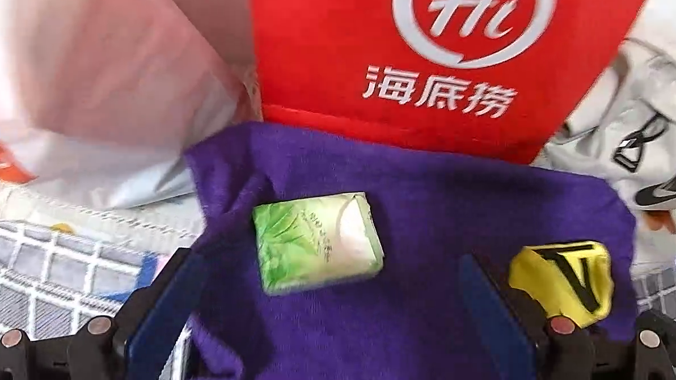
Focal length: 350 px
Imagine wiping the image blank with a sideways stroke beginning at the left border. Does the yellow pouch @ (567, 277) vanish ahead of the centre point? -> No
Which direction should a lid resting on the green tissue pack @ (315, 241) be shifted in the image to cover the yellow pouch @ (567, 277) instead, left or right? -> Right
